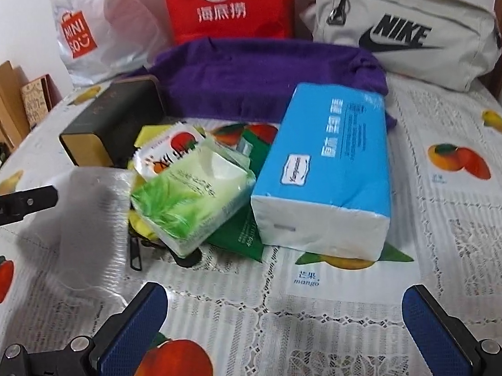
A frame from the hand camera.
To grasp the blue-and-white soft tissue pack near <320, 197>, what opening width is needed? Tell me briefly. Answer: Looks like 8.3 centimeters.
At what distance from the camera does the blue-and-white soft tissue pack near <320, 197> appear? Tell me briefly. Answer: Close to 16.3 centimeters.
